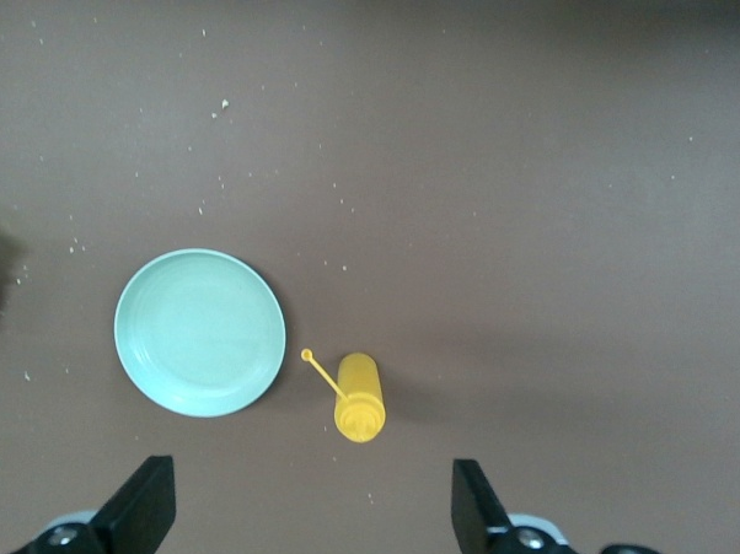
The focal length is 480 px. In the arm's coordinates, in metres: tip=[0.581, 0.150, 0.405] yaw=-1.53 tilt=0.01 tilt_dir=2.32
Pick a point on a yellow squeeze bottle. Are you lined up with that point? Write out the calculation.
Yellow squeeze bottle: pixel (359, 414)
Spot straight below the gripper: (340, 304)
Gap right in the picture ≈ 0.019 m
Gap up in the picture ≈ -0.080 m
Picture right, in the arm's axes = (cos(yaw), sin(yaw)) = (cos(-1.53), sin(-1.53)) = (0.041, -0.999)
Picture up, in the arm's axes = (-sin(yaw), cos(yaw)) = (0.999, 0.041)
Move = gap right × picture right + gap up × picture up = 0.019 × (0.041, -0.999) + (-0.080) × (0.999, 0.041) = (-0.079, -0.022) m
Target = tip + move = (0.581, 0.150) + (-0.079, -0.022) = (0.502, 0.128) m
Distance to move = √((-0.079)² + (-0.022)²) = 0.082 m
Lined up (within 0.02 m)? 0.082 ≥ 0.02, so no
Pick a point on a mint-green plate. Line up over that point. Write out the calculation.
Mint-green plate: pixel (200, 334)
Spot straight below the gripper: (340, 304)
Gap right in the picture ≈ -0.168 m
Gap up in the picture ≈ -0.033 m
Picture right, in the arm's axes = (cos(yaw), sin(yaw)) = (cos(-1.53), sin(-1.53)) = (0.041, -0.999)
Picture up, in the arm's axes = (-sin(yaw), cos(yaw)) = (0.999, 0.041)
Move = gap right × picture right + gap up × picture up = -0.168 × (0.041, -0.999) + (-0.033) × (0.999, 0.041) = (-0.040, 0.166) m
Target = tip + move = (0.581, 0.150) + (-0.040, 0.166) = (0.541, 0.316) m
Distance to move = √((-0.040)² + 0.166²) = 0.171 m
Lined up before the move (within 0.02 m)? 0.171 ≥ 0.02, so no
